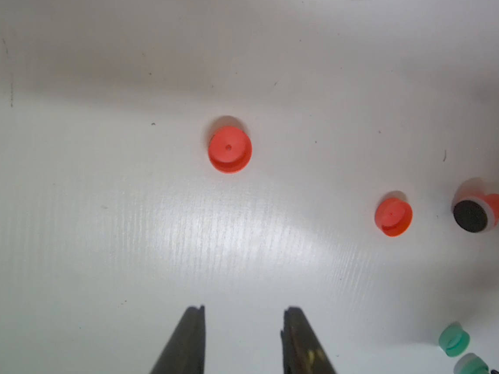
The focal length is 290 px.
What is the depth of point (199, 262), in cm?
19.4
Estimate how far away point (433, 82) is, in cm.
19.9
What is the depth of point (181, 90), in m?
0.17
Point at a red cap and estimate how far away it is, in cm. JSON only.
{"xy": [230, 145], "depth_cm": 17.6}
